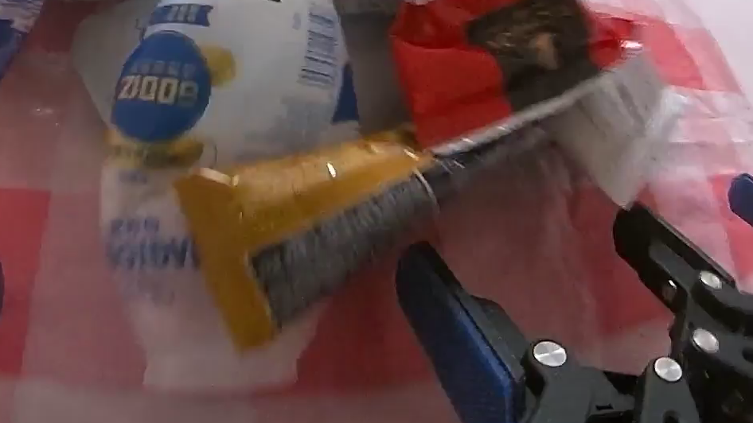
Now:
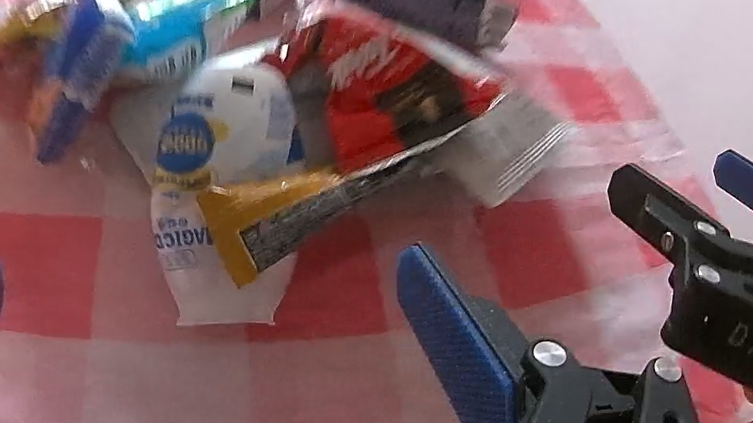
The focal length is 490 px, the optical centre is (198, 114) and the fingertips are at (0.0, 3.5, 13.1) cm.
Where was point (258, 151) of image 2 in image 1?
[286, 101]
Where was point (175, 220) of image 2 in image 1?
[139, 222]
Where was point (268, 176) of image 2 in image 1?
[301, 148]
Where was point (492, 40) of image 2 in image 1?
out of view
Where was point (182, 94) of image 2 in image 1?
[162, 4]
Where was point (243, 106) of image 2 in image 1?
[263, 23]
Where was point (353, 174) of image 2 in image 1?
[441, 149]
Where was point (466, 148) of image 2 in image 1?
[587, 115]
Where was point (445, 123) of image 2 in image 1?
[566, 74]
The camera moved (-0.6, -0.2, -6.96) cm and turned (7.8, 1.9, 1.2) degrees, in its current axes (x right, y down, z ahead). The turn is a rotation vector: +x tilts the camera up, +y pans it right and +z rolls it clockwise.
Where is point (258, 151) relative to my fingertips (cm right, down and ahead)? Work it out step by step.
Same point in image 1: (286, 101)
Lens distortion: small
Corrected for the turn = (286, 101) rotated by (-7.8, -1.9, -1.2) degrees = (270, 166)
Parallax in y = 166 - 151 = 15 px
Pixels from centre = 166 - 114 = 52 px
Depth = (focal length * move down - pixels from centre * move ahead) / parallax = (490 * (-0.2) - 52 * (-6.96)) / 15 = (-98 - (-361.92)) / 15 = 263.92 / 15 = 17.6 cm
Right of the camera = (x - centre x) * depth / focal length = (258 - 198) * 17.6 / 490 = 2.2 cm
Down from the camera = (y - centre y) * depth / focal length = (151 - 114) * 17.6 / 490 = 1.3 cm
Offset = (right, down, depth) - fingertips = (2.2, 1.3, 17.6) - (0.0, 3.5, 13.1) = (2.2, -2.2, 4.5) cm
Between the fingers? no
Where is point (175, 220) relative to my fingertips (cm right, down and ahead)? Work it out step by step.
Same point in image 1: (139, 222)
Lens distortion: small
Corrected for the turn = (139, 222) rotated by (-7.8, -1.9, -1.2) degrees = (123, 297)
Parallax in y = 297 - 220 = 77 px
Pixels from centre = 297 - 114 = 183 px
Depth = (focal length * move down - pixels from centre * move ahead) / parallax = (490 * (-0.2) - 183 * (-6.96)) / 77 = (-98 - (-1273.68)) / 77 = 1175.68 / 77 = 15.3 cm
Right of the camera = (x - centre x) * depth / focal length = (175 - 198) * 15.3 / 490 = -0.7 cm
Down from the camera = (y - centre y) * depth / focal length = (220 - 114) * 15.3 / 490 = 3.3 cm
Offset = (right, down, depth) - fingertips = (-0.7, 3.3, 15.3) - (0.0, 3.5, 13.1) = (-0.7, -0.2, 2.2) cm
Between the fingers? no
